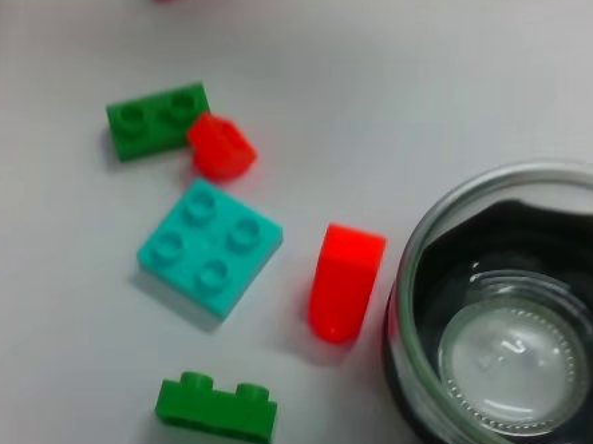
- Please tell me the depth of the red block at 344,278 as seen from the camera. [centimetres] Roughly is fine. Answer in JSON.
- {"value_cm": 21}
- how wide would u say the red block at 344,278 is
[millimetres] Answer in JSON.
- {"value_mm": 16}
